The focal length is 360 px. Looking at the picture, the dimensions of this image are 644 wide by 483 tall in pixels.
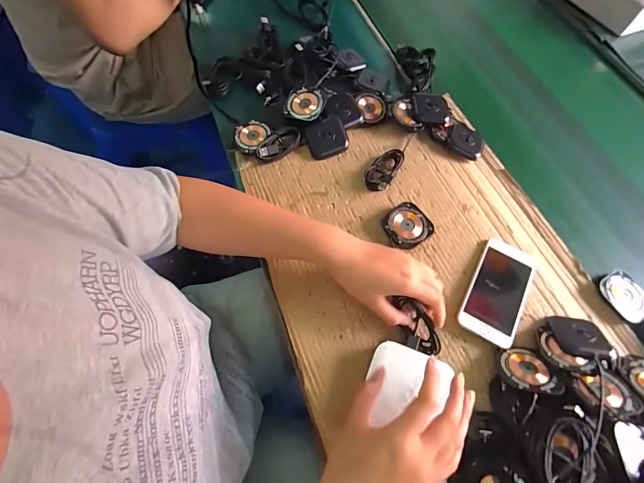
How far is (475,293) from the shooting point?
0.437 m

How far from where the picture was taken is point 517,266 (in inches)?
18.09

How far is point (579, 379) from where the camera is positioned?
375 millimetres

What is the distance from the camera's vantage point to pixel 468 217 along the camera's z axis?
0.498 meters

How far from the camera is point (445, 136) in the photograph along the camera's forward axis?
547 millimetres

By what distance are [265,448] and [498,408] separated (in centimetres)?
34.6

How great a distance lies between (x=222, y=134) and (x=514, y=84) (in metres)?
0.556

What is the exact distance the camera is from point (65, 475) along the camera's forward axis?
0.202m

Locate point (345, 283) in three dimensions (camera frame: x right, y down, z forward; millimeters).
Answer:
(26, 46, 388)

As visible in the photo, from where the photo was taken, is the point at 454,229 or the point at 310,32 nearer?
the point at 454,229

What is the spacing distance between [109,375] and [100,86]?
0.773 meters

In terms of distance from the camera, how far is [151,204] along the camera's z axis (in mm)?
360

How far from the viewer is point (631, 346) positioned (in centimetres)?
43.1

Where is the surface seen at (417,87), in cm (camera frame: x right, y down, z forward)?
(16.3, -26.4, 61.0)

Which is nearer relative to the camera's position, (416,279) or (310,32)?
(416,279)

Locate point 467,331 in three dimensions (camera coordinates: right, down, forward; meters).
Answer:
(0.172, 0.106, 0.422)

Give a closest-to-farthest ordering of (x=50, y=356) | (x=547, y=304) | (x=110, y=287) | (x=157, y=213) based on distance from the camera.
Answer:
1. (x=50, y=356)
2. (x=110, y=287)
3. (x=157, y=213)
4. (x=547, y=304)

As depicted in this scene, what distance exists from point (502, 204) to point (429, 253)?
0.478 feet

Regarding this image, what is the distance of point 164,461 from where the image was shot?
267mm

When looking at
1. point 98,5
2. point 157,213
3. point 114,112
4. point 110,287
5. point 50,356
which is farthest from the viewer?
point 114,112

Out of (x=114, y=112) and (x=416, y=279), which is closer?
(x=416, y=279)

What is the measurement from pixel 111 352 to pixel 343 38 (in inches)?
25.88

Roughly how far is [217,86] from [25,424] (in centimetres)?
52.6
